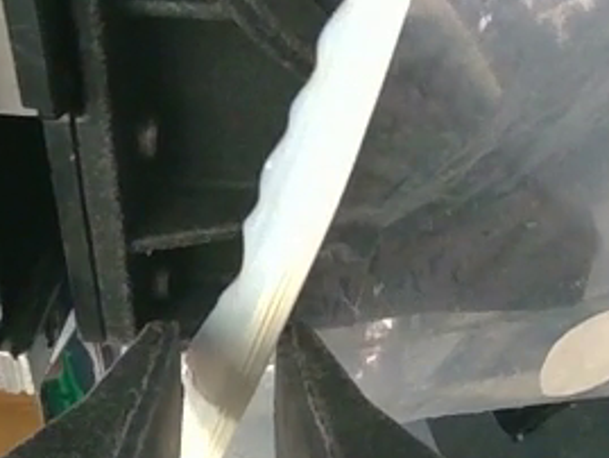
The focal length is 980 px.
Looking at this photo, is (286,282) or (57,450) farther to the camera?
(286,282)

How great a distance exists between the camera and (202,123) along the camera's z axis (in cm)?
14.7

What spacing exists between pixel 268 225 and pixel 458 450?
1.111ft

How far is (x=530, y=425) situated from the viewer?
16.49 inches

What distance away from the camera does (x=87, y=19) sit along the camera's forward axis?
0.122 metres

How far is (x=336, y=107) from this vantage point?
0.427ft

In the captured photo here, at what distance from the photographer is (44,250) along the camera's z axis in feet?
0.496

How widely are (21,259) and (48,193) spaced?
0.036 feet

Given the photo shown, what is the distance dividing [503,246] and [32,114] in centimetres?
8.8

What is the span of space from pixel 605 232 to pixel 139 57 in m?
0.095

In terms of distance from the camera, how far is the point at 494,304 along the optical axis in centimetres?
18.5

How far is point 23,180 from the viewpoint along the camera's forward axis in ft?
0.464

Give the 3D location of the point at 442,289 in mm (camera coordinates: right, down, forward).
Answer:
(24, 11, 177)

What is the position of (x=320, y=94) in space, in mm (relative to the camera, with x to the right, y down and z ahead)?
(2, -18, 135)

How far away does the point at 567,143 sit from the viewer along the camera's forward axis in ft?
0.554

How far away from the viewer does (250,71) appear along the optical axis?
0.462ft

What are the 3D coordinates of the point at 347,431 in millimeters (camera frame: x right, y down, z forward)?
(4, 20, 99)

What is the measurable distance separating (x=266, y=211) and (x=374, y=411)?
0.044m

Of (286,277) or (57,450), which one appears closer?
(57,450)

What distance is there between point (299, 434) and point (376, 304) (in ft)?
0.233
